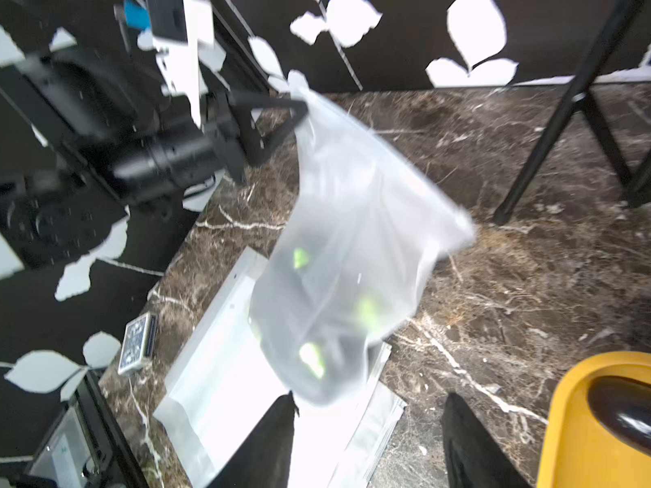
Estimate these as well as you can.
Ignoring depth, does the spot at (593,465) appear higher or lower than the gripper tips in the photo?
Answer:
Lower.
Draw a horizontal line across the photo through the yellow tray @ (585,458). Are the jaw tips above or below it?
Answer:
Above.
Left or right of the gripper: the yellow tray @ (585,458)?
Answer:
Right.
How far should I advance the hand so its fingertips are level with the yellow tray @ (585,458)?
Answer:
6.7cm.
